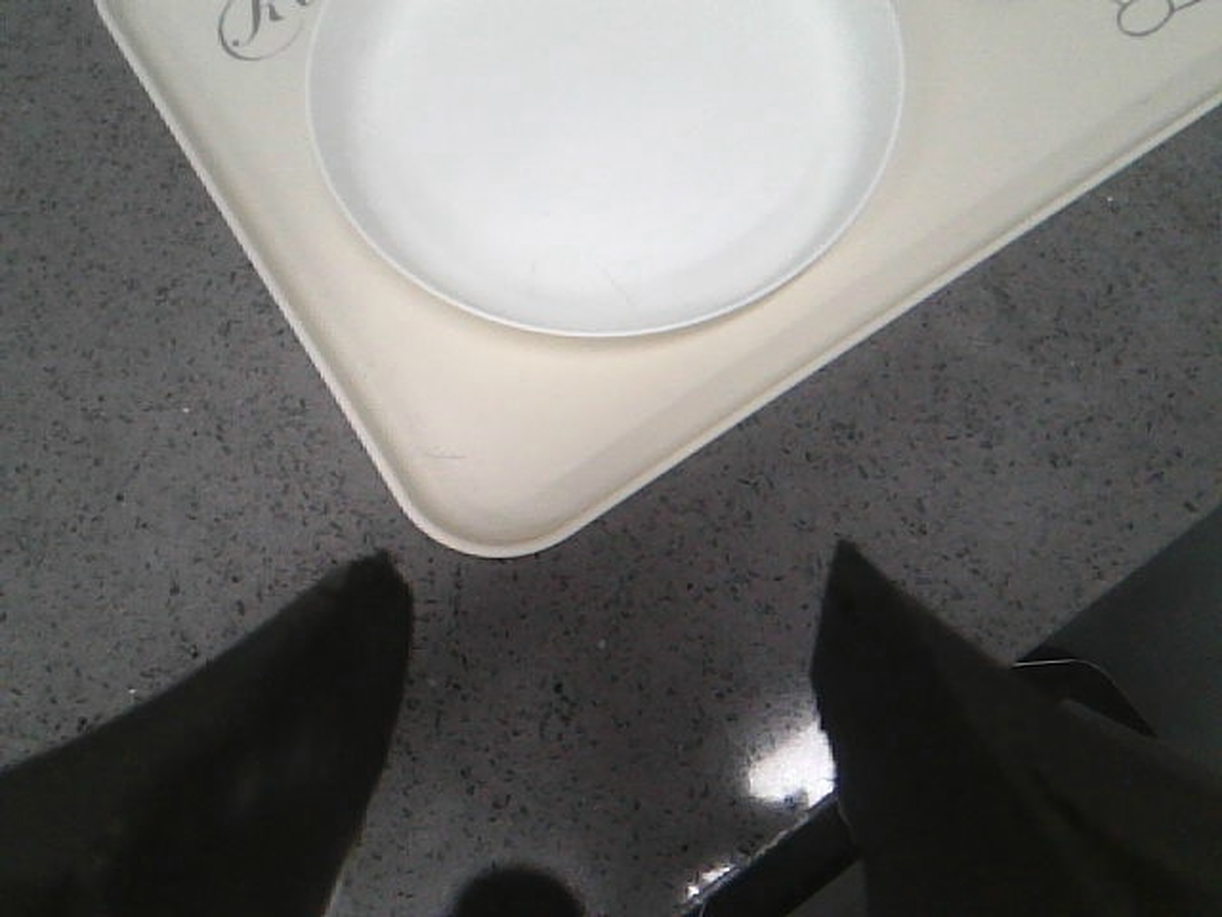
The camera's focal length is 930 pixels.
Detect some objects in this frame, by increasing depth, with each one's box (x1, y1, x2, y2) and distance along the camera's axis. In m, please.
cream tray: [97, 0, 1222, 556], 0.277 m
white plate: [309, 0, 903, 336], 0.306 m

